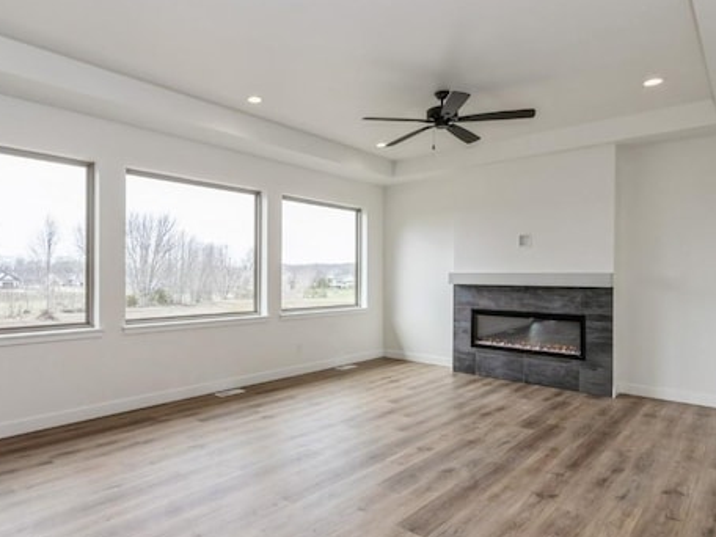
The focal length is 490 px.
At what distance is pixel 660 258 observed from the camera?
554 cm

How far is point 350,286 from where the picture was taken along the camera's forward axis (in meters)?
7.20

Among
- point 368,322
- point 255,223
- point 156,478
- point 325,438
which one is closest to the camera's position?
point 156,478

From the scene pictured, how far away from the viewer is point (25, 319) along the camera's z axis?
12.3ft

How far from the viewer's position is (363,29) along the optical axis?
3.21m

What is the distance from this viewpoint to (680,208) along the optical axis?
5449mm

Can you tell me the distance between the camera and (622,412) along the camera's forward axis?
193 inches

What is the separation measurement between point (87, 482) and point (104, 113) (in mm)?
2947

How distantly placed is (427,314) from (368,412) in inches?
110

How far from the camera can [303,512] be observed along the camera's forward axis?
8.43 ft

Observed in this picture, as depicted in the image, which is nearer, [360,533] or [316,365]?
[360,533]

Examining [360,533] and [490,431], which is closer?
[360,533]

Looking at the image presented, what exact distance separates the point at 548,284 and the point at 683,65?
2507 mm

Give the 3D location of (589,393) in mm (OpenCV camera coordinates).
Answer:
(2461, 1352, 5534)

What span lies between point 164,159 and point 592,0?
144 inches

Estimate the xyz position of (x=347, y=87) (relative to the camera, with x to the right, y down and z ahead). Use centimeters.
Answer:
(-10, -155, 421)

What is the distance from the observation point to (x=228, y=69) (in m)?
3.77

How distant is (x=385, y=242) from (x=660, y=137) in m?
3.58

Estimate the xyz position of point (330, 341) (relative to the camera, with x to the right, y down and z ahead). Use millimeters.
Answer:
(-392, 989, 6537)

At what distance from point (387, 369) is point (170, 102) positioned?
418 centimetres

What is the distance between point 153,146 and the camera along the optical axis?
4518 mm

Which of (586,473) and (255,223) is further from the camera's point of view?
(255,223)

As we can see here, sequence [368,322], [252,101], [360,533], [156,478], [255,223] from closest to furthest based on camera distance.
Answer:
[360,533], [156,478], [252,101], [255,223], [368,322]
